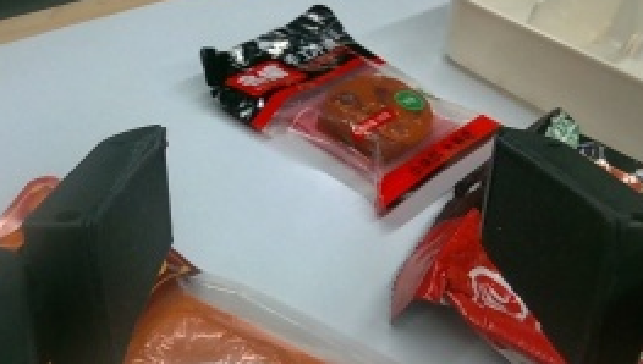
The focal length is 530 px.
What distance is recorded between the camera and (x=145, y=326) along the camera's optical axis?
18.3 cm

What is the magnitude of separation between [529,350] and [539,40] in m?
0.194

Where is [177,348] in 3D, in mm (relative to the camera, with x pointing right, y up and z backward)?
(-49, -56, -176)

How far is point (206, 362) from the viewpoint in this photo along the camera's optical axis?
0.568 feet

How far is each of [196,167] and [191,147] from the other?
0.016 metres

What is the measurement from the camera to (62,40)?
1.162 feet

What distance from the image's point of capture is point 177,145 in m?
0.283

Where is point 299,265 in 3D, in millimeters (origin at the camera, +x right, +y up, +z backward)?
(-10, -36, -231)

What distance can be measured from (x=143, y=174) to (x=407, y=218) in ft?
0.608

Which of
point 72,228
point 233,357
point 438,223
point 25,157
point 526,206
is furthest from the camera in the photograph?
point 25,157

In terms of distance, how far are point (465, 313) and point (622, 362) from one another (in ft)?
0.361

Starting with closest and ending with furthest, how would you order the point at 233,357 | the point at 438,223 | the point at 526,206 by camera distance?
the point at 526,206, the point at 233,357, the point at 438,223

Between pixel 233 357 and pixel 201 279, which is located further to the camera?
pixel 201 279

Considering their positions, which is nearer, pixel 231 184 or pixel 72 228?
pixel 72 228

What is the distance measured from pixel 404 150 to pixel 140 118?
0.148m

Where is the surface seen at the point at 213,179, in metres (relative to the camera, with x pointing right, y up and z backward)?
(-0.054, 0.001, -0.266)

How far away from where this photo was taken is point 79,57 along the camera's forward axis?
339 mm

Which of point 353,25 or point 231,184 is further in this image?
point 353,25

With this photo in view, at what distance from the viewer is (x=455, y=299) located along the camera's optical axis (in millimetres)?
192

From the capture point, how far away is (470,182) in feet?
0.847

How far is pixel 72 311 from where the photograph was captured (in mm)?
74

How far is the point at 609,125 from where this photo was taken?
0.300m
